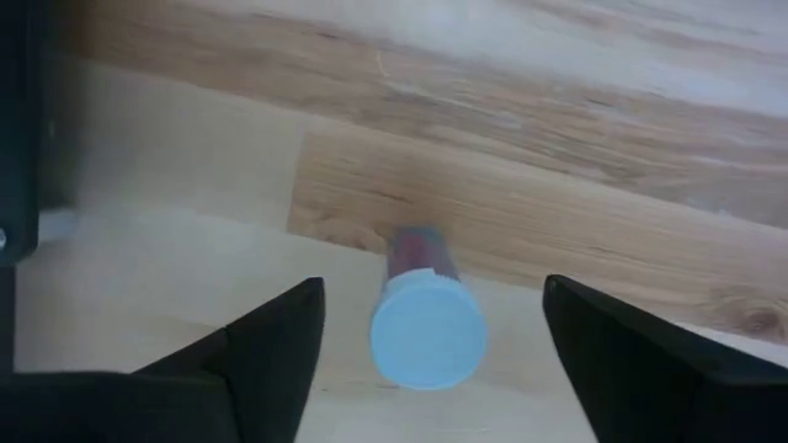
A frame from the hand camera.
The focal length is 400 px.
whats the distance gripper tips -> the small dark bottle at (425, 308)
Approx. 2.6 centimetres.

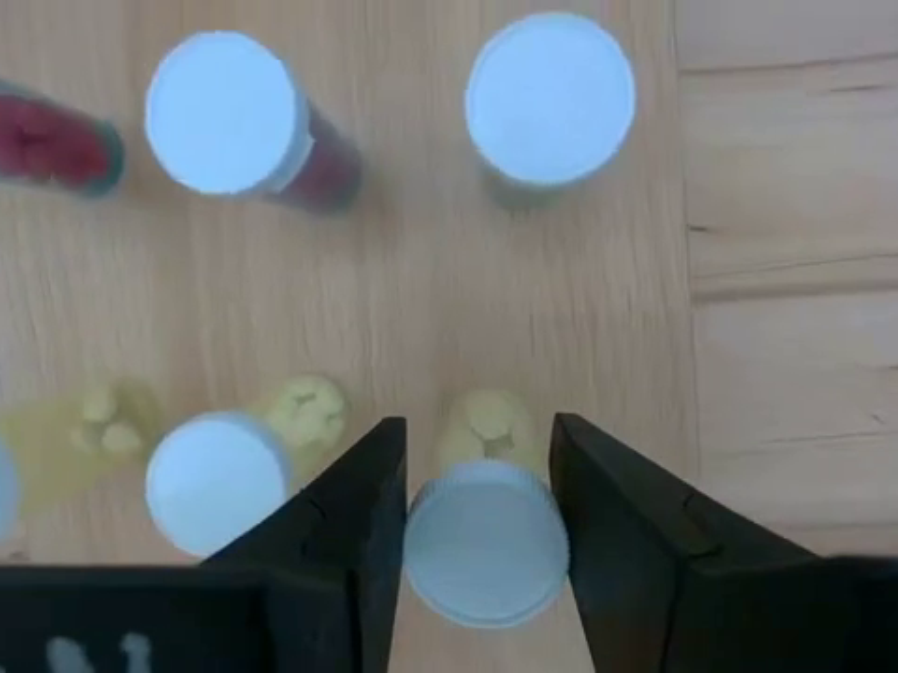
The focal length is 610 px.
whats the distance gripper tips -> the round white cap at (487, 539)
Approx. 2.4 centimetres.

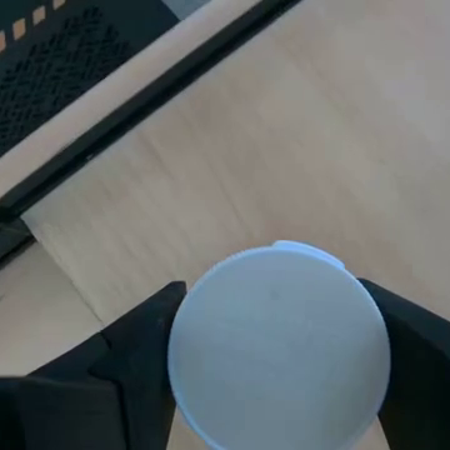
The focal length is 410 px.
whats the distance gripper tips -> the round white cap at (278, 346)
Approx. 2.9 centimetres.

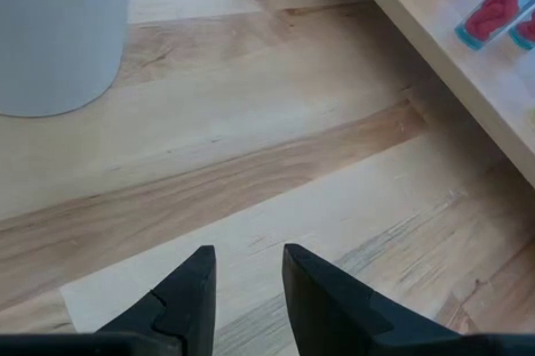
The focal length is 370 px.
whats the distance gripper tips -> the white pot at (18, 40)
Approx. 10.9 centimetres.

